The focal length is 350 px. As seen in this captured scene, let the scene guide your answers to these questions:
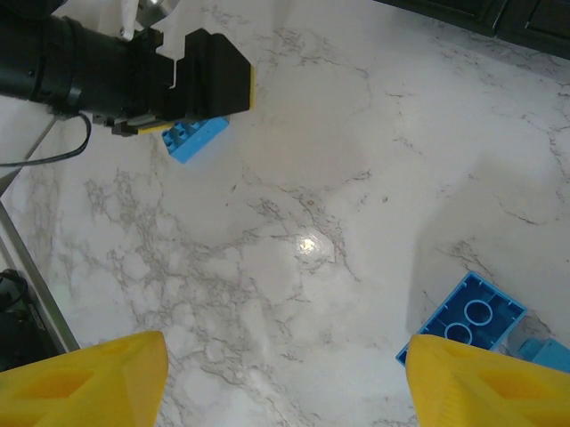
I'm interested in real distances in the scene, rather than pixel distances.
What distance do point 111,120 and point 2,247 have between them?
333 mm

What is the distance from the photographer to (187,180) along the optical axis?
0.345 meters

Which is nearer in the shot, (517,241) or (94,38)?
(517,241)

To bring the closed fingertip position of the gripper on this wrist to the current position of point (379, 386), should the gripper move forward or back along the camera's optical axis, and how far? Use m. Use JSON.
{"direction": "forward", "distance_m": 0.117}

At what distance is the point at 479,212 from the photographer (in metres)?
0.218

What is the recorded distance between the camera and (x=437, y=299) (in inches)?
8.35

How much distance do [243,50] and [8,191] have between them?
0.407 m

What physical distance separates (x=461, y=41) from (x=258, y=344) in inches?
10.76

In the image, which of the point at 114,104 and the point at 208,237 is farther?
the point at 208,237

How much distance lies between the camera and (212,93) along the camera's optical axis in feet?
0.801

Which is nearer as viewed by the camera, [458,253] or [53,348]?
[458,253]

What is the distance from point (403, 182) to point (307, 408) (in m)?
0.164

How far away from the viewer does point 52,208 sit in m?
0.437

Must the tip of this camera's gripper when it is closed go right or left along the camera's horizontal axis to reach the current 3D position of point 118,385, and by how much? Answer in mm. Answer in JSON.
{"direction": "left", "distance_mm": 34}

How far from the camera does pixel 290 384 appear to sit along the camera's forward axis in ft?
0.768

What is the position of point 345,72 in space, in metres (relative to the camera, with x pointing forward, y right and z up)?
(0.303, 0.052, 0.125)

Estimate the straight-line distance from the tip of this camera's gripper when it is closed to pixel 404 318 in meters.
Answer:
0.147

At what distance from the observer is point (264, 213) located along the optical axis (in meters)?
0.291

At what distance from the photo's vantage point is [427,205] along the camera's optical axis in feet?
0.767

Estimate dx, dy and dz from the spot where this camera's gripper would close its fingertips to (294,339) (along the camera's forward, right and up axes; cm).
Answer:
(15.0, 0.6, -5.0)

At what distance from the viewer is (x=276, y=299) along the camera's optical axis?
0.853ft

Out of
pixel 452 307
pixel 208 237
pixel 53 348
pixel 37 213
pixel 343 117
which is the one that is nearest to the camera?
pixel 452 307

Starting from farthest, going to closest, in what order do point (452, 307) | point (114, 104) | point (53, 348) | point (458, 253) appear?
1. point (53, 348)
2. point (114, 104)
3. point (458, 253)
4. point (452, 307)

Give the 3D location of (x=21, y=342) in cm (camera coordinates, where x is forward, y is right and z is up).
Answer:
(34.7, -26.3, -12.6)

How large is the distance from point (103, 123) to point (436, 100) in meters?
0.254

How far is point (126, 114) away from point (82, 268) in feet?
0.679

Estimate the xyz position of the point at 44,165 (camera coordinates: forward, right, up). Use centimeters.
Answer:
(48.2, -33.3, 7.0)
